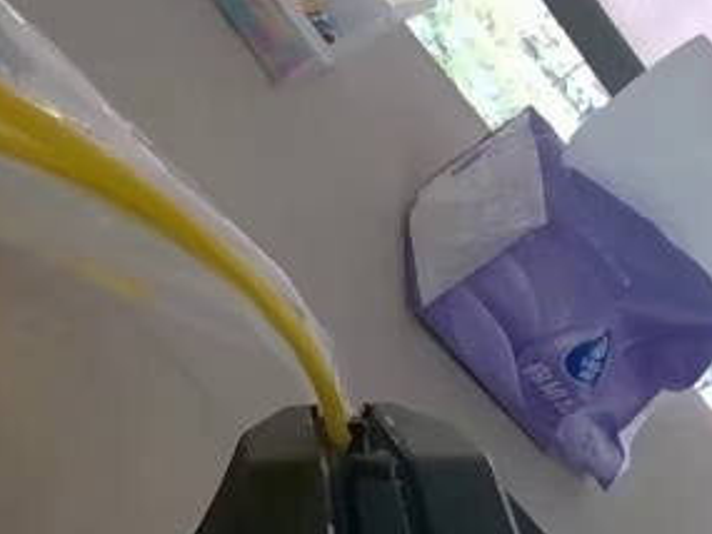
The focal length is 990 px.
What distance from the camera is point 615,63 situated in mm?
745

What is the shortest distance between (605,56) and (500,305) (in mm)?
452

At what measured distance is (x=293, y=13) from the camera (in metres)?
0.359

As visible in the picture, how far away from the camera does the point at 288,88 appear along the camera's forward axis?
38.0 cm

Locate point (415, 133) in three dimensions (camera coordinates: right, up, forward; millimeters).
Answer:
(27, 61, 472)

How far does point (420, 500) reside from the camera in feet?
0.241

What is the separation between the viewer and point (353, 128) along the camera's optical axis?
0.412 meters

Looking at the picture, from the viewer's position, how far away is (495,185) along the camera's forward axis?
377 millimetres

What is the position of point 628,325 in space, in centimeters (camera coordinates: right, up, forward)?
(9.5, -2.2, 35.8)

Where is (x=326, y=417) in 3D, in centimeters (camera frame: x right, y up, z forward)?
(-0.3, -1.5, 9.4)

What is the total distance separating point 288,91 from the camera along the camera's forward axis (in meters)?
0.378

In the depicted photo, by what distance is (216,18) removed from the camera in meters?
0.361

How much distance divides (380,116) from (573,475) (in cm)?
17.6

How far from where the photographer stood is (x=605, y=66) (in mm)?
748
